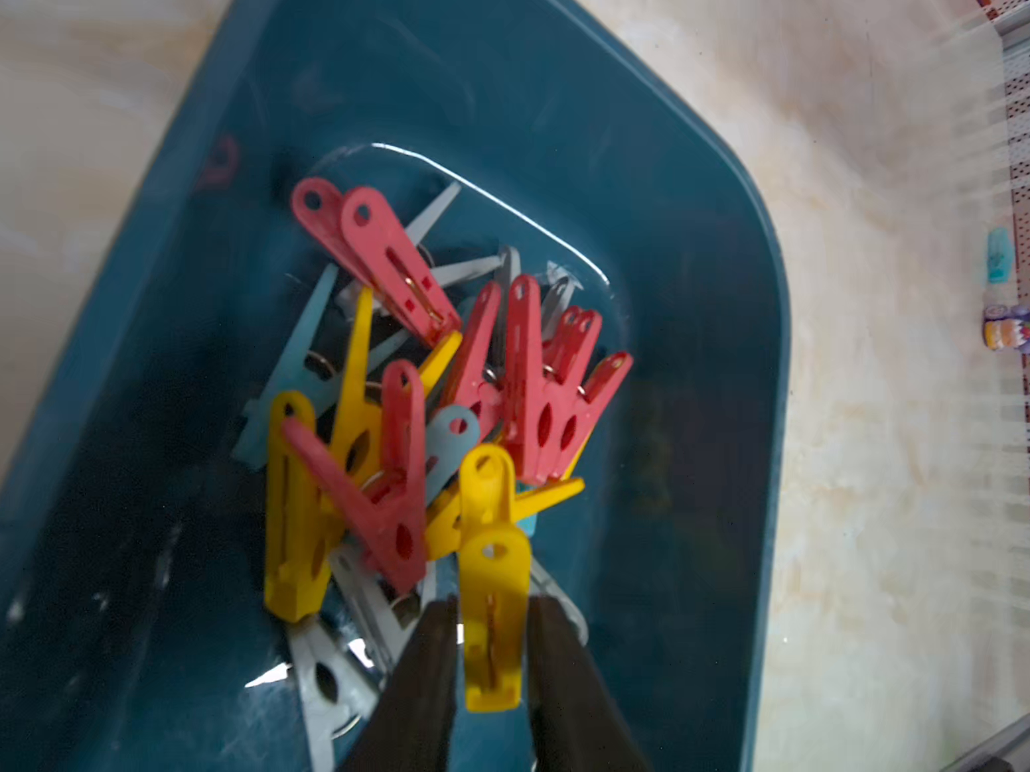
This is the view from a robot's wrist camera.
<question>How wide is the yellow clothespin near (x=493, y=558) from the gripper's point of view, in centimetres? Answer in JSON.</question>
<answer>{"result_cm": 1.4}</answer>
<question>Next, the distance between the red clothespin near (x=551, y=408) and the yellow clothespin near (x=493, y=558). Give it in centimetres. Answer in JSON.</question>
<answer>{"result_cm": 4.8}</answer>
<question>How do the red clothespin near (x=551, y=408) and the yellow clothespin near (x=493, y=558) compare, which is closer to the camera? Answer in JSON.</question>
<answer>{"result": "yellow clothespin"}</answer>
